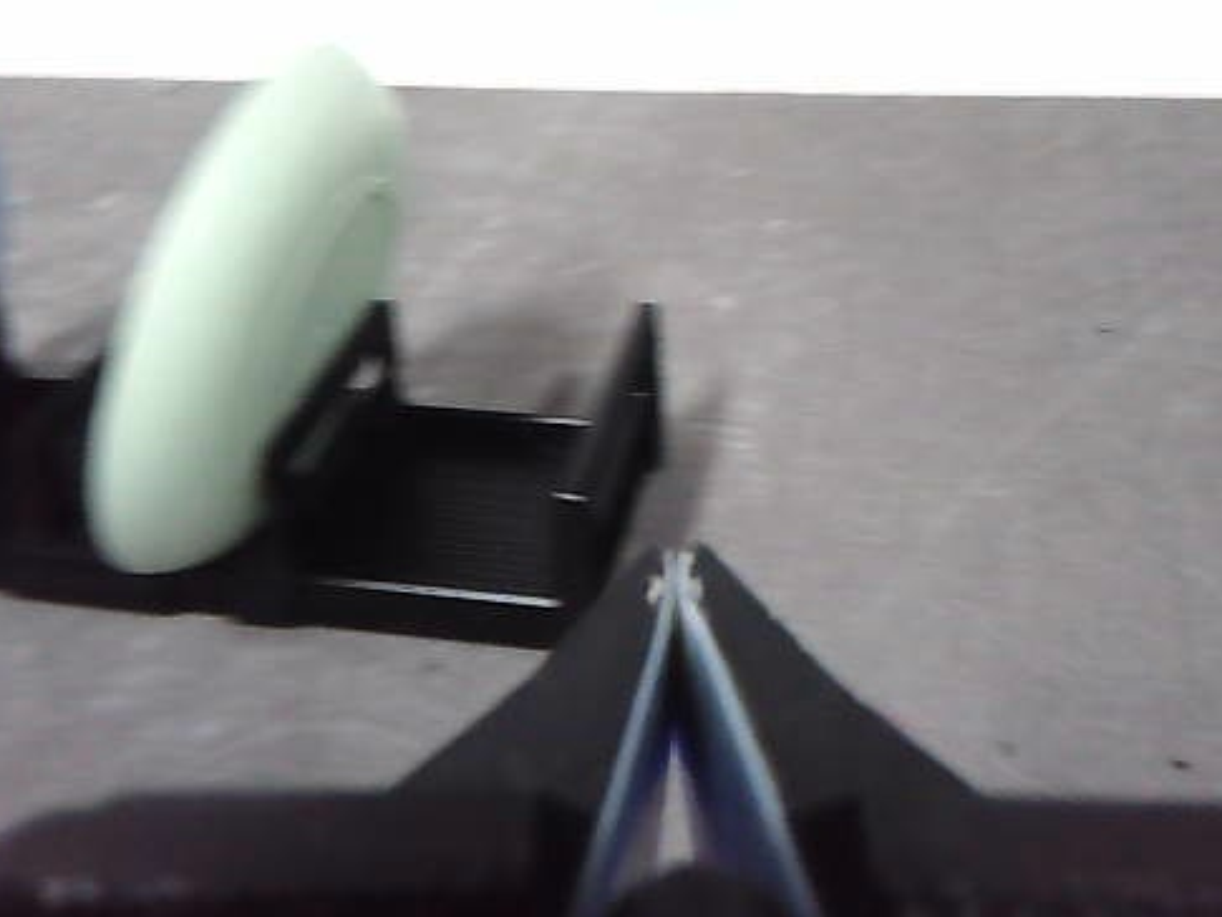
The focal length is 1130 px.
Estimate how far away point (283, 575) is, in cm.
41.0
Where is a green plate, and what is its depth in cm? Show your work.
Position in the image: (243, 333)
Endpoints: (104, 557), (369, 77)
Size in the image = √((369 − 104)² + (557 − 77)²) = 548 px
True size ≈ 17.9 cm
Depth = focal length × true size ÷ size in the image = 1130 × 17.9 ÷ 548 = 36.9 cm
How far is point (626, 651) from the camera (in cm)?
10.1
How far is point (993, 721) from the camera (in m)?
0.37
